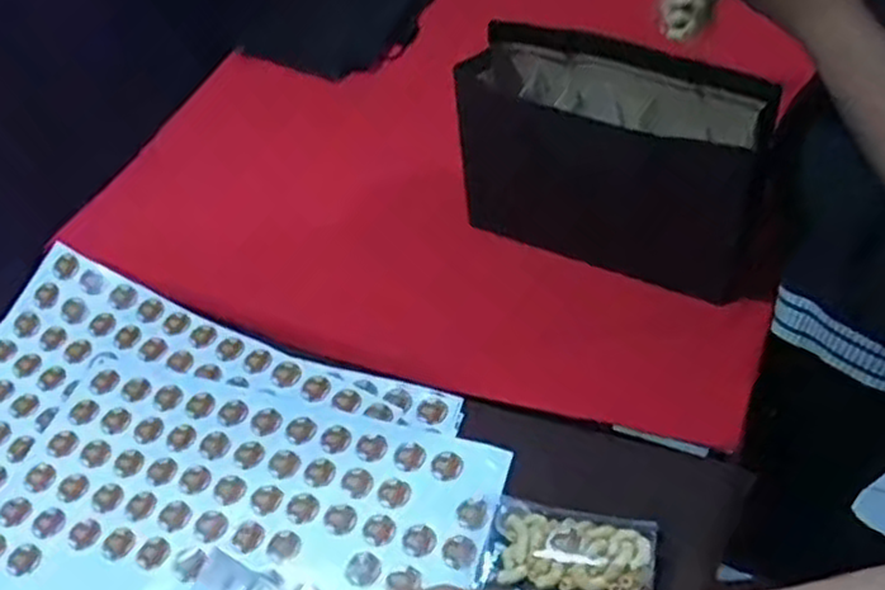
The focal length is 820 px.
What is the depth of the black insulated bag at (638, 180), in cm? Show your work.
Opposite edges: (456, 114), (763, 195)
True size ≈ 32.3 cm
Size in the image = √((763 − 456)² + (195 − 114)²) = 318 px
Distance from the camera = focal length × true size ÷ size in the image = 820 × 32.3 ÷ 318 = 83.3 cm
